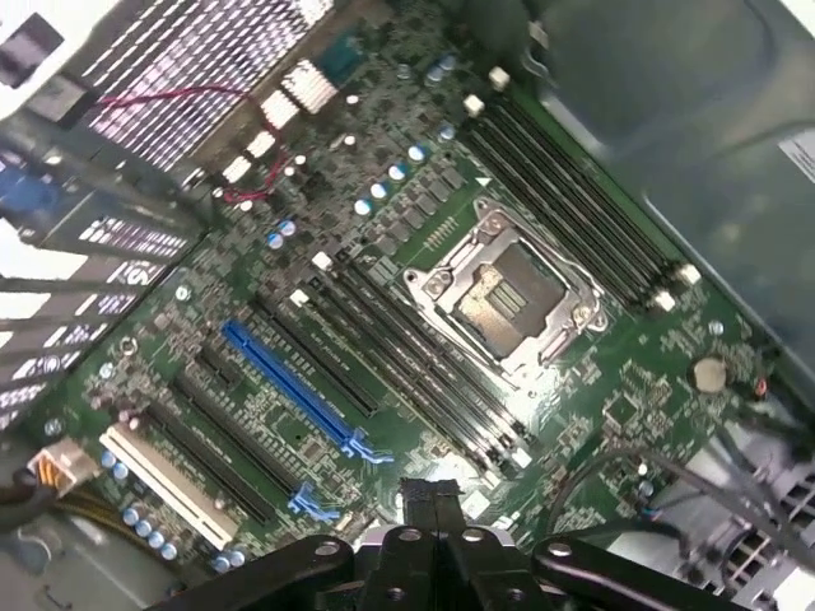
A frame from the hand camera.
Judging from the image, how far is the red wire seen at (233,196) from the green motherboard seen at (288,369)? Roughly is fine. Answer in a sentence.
A straight line from the red wire seen at (233,196) to the green motherboard seen at (288,369) would be 0.10 meters long.

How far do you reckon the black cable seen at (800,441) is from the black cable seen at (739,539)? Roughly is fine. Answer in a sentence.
As the crow flies, the black cable seen at (800,441) to the black cable seen at (739,539) is 0.07 meters.

